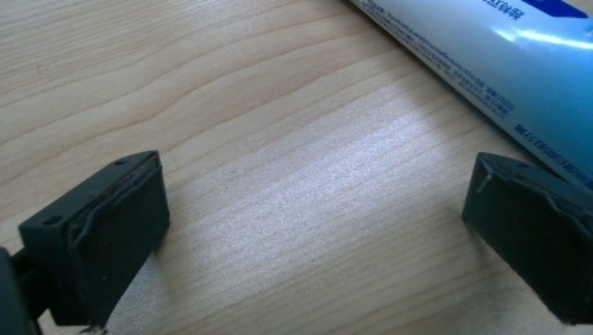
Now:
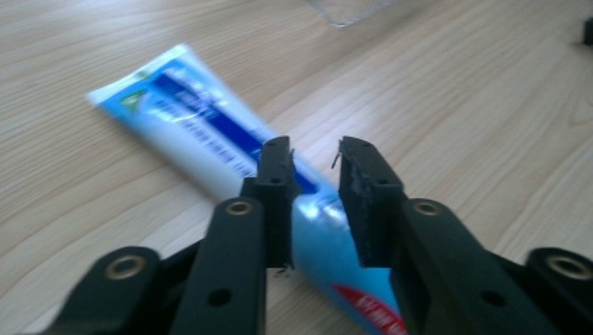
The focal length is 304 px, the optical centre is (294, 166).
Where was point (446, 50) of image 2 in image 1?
out of view
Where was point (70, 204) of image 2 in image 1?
[236, 37]
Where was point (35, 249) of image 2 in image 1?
[200, 71]
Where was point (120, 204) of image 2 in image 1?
[288, 45]
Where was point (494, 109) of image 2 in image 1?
out of view
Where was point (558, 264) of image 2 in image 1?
on the gripper
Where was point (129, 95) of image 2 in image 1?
out of view
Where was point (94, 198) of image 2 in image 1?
[261, 35]
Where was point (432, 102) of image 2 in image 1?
out of view
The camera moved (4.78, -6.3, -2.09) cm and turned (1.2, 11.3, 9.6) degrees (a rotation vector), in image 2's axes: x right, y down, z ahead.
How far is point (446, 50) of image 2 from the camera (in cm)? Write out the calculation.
Match in image 1: out of view, so can't triangulate
Estimated depth ≈ 21.7 cm
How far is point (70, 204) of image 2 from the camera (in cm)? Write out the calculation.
Match in image 1: (236, 37)
Lens distortion: small
Without the rotation = (236, 37) rotated by (-1.2, -11.3, -9.6) degrees = (150, 53)
Shift in y = 53 - 204 = -151 px
Pixels from centre = 53 - 166 = -113 px
Depth = (focal length · move down - pixels from centre · move ahead) / shift = (304 · (-6.3) - (-113) · (-2.09)) / (-151) = (-1915.2 - 236.17) / (-151) = -2151.37 / (-151) = 14.2 cm
